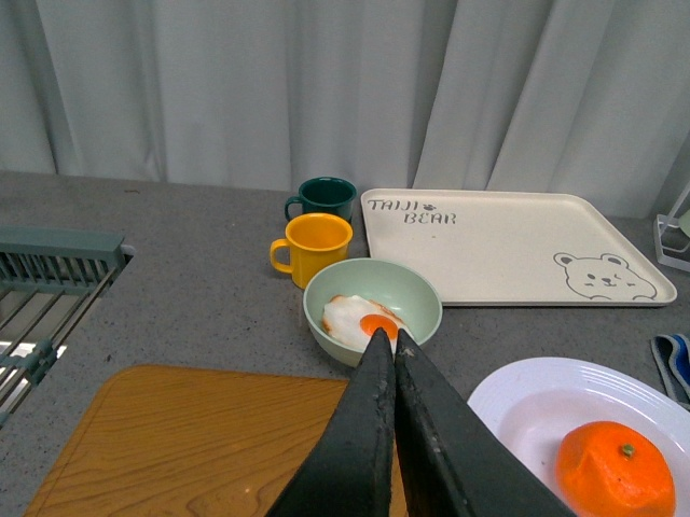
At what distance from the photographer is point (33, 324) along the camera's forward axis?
0.522 m

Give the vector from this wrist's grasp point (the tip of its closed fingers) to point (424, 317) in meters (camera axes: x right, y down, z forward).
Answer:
(0.071, 0.034, 0.334)

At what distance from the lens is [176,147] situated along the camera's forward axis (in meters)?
0.685

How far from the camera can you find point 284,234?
609 mm

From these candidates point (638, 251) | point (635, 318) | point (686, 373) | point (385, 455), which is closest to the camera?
point (385, 455)

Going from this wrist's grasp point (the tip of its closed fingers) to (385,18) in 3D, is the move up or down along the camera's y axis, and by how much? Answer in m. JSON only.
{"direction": "up", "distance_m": 0.338}

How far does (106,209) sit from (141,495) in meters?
0.478

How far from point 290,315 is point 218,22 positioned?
0.407m

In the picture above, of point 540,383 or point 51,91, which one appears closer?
point 540,383

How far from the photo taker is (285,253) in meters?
0.553

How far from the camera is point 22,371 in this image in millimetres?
428

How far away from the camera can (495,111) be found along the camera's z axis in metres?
0.637

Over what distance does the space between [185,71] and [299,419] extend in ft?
1.690

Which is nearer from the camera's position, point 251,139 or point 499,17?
point 499,17

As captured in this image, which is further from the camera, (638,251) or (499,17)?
(638,251)

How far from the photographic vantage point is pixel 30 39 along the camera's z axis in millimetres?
620

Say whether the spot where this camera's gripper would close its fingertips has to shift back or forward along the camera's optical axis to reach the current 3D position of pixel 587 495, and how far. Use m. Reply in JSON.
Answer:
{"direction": "forward", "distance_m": 0.190}

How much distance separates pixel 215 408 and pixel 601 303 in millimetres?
449

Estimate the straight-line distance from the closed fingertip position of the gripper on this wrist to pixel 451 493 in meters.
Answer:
0.044

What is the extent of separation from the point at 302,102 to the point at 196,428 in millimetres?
477

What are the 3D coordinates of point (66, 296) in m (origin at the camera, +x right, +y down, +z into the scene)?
(-0.380, 0.044, 0.584)

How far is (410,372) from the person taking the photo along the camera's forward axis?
8.1 cm

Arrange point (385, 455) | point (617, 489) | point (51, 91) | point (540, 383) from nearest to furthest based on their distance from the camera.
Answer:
point (385, 455)
point (617, 489)
point (540, 383)
point (51, 91)

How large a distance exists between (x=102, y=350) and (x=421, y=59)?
0.534m

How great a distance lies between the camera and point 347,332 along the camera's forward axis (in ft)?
1.377

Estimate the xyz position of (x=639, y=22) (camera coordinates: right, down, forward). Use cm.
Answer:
(37.9, -31.2, 54.7)

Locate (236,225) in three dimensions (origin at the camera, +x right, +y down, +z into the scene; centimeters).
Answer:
(-15.6, -5.7, 62.5)
